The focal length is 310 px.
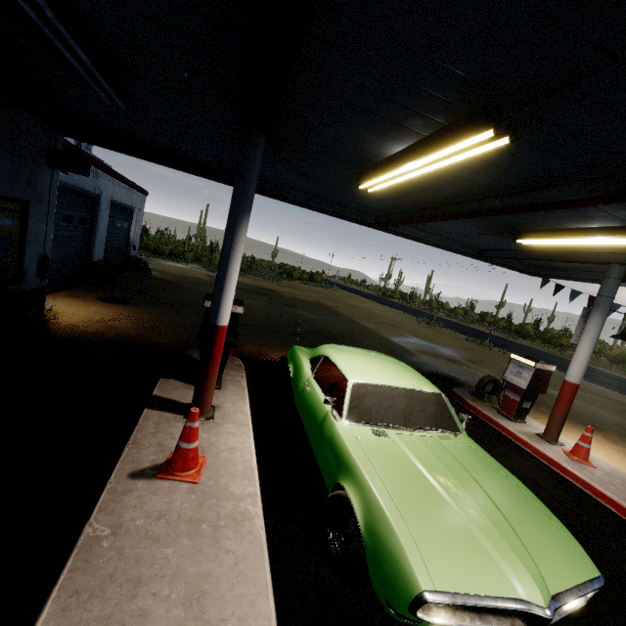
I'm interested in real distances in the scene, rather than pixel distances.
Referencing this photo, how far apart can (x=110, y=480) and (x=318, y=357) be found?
3.06 meters

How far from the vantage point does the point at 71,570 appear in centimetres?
221

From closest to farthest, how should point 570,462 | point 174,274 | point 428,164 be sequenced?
point 428,164 → point 570,462 → point 174,274

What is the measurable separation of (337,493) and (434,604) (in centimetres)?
105

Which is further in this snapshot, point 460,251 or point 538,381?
point 460,251

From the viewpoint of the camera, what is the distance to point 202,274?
26.0 meters

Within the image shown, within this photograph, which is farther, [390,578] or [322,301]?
[322,301]

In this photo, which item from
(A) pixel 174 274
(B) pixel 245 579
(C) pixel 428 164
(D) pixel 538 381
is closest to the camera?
(B) pixel 245 579

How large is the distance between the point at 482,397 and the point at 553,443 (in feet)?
6.22

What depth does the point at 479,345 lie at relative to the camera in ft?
65.5

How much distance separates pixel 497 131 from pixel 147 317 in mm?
9430

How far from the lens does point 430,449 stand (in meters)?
3.47

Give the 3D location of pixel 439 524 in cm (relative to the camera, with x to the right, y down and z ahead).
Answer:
(100, 168, 248)

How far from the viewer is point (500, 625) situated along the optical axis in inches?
84.8

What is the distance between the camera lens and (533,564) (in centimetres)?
235

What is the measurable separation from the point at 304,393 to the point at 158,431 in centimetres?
198

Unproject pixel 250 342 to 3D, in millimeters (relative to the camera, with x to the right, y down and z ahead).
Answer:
(-1825, 876, 9195)

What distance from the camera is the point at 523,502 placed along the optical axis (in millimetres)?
3016

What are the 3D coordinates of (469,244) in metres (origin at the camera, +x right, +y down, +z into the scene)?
(4.57, -2.02, 9.17)

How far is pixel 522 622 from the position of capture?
7.20ft

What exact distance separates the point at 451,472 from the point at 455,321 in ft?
129

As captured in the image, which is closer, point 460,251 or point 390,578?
point 390,578

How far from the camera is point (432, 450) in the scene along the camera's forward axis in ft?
11.4
